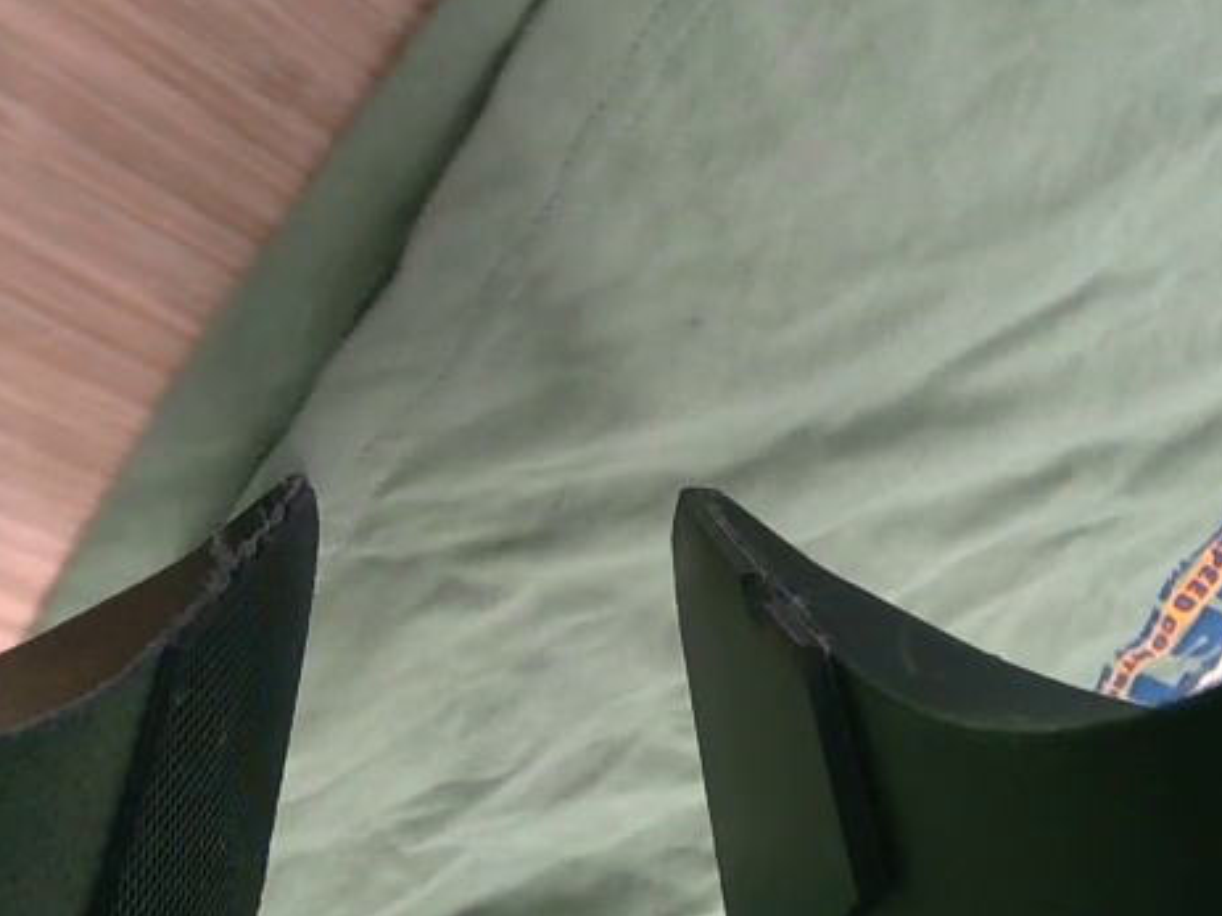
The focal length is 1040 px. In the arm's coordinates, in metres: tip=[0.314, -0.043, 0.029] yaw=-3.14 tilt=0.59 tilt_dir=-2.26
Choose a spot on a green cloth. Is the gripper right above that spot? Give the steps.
Green cloth: pixel (901, 194)
Spot straight below the gripper: (455, 444)
Error right in the picture ≈ 0.081 m
Error up in the picture ≈ 0.033 m
Picture right, in the arm's axes = (cos(yaw), sin(yaw)) = (cos(-3.14), sin(-3.14)) = (-1.000, -0.002)
Picture up, in the arm's axes = (-sin(yaw), cos(yaw)) = (0.002, -1.000)
Move = error right × picture right + error up × picture up = 0.081 × (-1.000, -0.002) + 0.033 × (0.002, -1.000) = (-0.081, -0.033) m
Goal = tip + move = (0.314, -0.043) + (-0.081, -0.033) = (0.233, -0.076) m
Length of the move = √((-0.081)² + (-0.033)²) = 0.087 m
Lined up (within 0.02 m)? 0.087 ≥ 0.02, so no
